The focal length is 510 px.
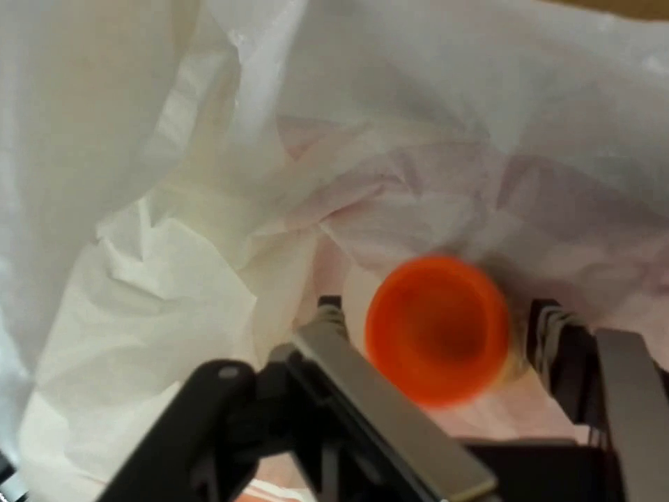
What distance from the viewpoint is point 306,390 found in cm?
10.7

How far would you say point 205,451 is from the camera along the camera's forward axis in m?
0.089

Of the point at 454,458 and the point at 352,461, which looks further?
the point at 352,461

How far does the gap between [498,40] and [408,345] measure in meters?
0.096

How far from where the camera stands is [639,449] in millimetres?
83

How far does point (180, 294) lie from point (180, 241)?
2.1 centimetres

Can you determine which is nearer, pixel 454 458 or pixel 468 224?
pixel 454 458

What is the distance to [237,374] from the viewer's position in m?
0.109

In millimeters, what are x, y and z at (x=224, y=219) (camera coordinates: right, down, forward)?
(-42, -12, 198)

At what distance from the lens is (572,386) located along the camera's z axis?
5.53 inches

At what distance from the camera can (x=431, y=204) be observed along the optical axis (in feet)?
0.573

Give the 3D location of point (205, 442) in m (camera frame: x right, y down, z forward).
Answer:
(-0.023, 0.034, 0.090)

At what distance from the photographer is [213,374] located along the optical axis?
0.108 m

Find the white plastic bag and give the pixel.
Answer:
(132, 327)

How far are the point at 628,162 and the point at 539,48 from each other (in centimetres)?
4.2

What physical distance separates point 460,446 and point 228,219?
0.139 m

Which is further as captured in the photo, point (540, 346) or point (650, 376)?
point (540, 346)

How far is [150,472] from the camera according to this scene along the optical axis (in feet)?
0.264
